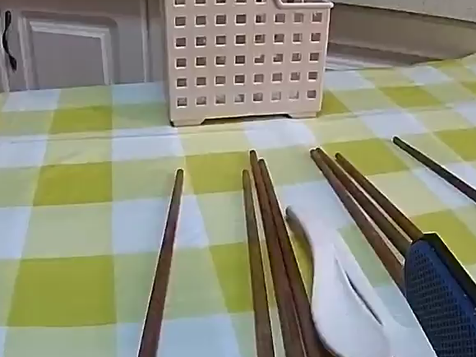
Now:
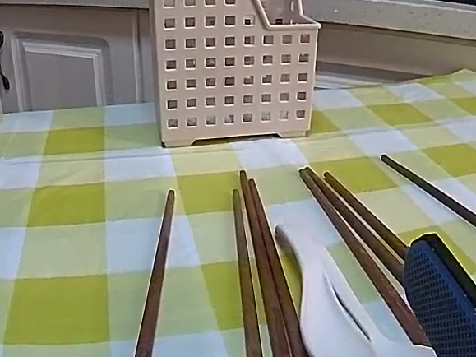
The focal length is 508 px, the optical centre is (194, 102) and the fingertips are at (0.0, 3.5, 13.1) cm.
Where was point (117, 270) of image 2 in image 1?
[124, 250]
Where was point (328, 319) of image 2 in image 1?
[340, 303]
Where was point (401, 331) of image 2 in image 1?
[413, 316]
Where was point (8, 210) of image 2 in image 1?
[13, 190]
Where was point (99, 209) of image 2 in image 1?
[106, 188]
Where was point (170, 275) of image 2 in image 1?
[178, 257]
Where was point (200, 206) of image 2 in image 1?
[209, 186]
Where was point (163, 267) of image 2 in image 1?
[171, 249]
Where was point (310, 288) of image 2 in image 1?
[321, 271]
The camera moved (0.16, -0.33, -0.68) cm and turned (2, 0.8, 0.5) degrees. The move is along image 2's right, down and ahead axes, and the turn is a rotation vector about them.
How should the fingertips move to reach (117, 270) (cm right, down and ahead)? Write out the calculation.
Same point in image 1: (124, 250)
Lens distortion: small
Without the rotation = (124, 250) rotated by (-2, -0.8, -0.5) degrees = (117, 270)
Shift in x = 117 - 117 = 0 px, too small to triangulate
Depth by eye ≈ 28.9 cm
Right of the camera ≈ -4.6 cm
Down from the camera ≈ 10.0 cm
Offset = (right, down, depth) - fingertips = (-4.6, 10.0, 28.9) - (0.0, 3.5, 13.1) = (-4.6, 6.5, 15.8) cm
Between the fingers? no
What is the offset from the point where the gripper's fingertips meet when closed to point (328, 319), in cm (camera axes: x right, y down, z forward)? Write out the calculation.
Same point in image 1: (340, 303)
Lens distortion: too large to triangulate
Depth by eye ≈ 23.0 cm
Right of the camera ≈ 6.7 cm
Down from the camera ≈ 10.8 cm
Offset = (right, down, depth) - fingertips = (6.7, 10.8, 23.0) - (0.0, 3.5, 13.1) = (6.7, 7.3, 9.9) cm
Between the fingers? no
